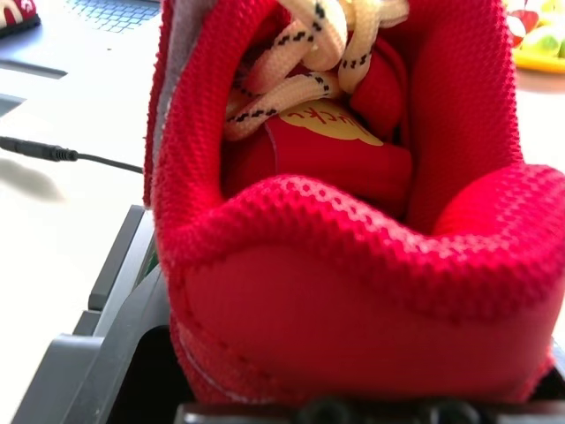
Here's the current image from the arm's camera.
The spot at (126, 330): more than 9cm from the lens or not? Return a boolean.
false
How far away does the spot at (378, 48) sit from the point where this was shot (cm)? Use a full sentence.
Along the camera's viewing axis, the spot at (378, 48) is 6.8cm out.
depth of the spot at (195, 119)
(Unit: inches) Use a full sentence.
The camera sees the spot at (195, 119) at a depth of 2.2in.
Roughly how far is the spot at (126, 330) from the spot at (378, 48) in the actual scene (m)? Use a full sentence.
The distance from the spot at (126, 330) to the spot at (378, 48) is 0.072m.
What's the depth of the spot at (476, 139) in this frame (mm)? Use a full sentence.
Looking through the camera, the spot at (476, 139) is about 61mm away.
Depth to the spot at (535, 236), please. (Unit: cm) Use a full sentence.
The camera sees the spot at (535, 236) at a depth of 4.8cm.
